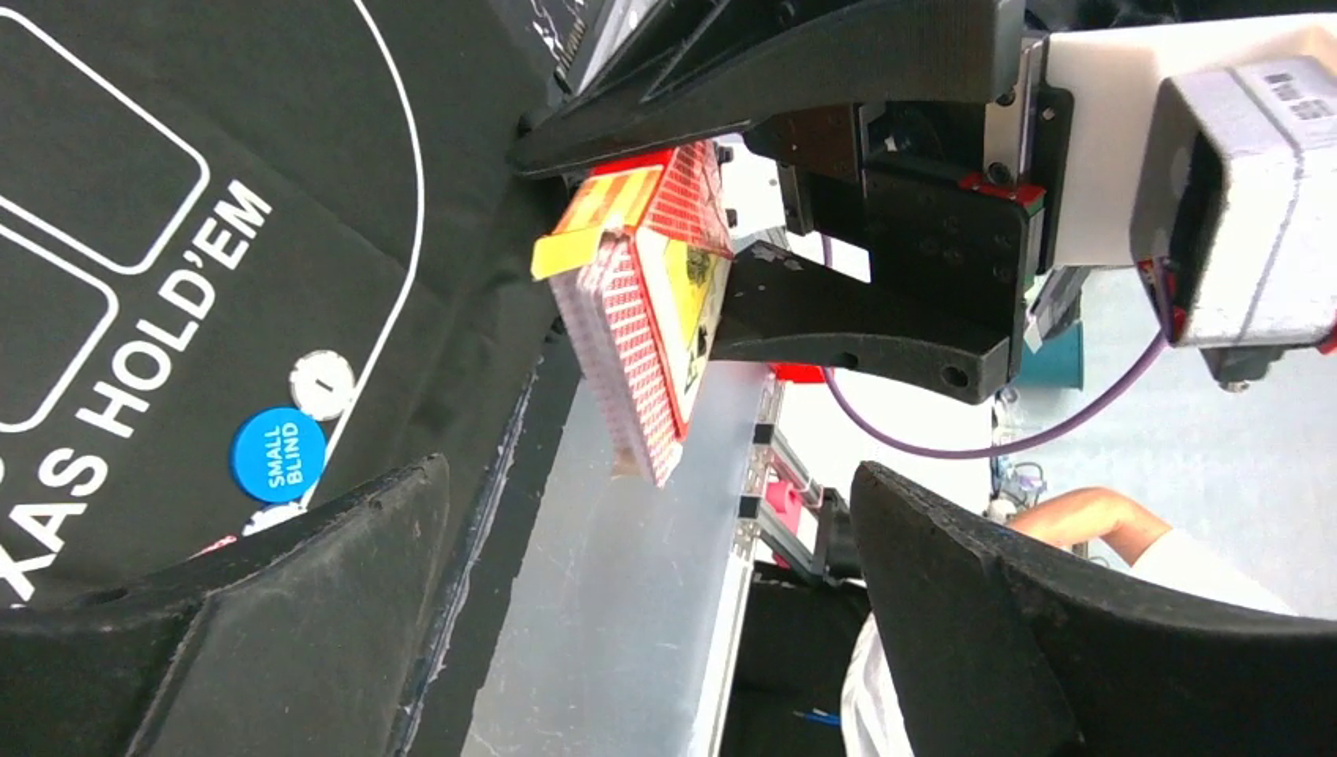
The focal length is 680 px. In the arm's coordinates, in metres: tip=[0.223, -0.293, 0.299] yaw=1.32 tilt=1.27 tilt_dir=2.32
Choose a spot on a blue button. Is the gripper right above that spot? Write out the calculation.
Blue button: at (281, 437)
Where the gripper would land: (75, 442)
Offset right in the image ≈ 0.089 m
Offset up in the image ≈ 0.001 m
Image right, in the arm's axes = (cos(yaw), sin(yaw)) = (cos(1.32), sin(1.32)) = (0.248, 0.969)
Image up, in the arm's axes = (-sin(yaw), cos(yaw)) = (-0.969, 0.248)
Move = offset right · image right + offset up · image up = 0.089 · (0.248, 0.969) + 0.001 · (-0.969, 0.248) = (0.021, 0.086) m
Goal = tip + move = (0.223, -0.293) + (0.021, 0.086) = (0.244, -0.207) m
Length of the move = √(0.021² + 0.086²) = 0.089 m
Lined up (within 0.02 m)? 0.089 ≥ 0.02, so no
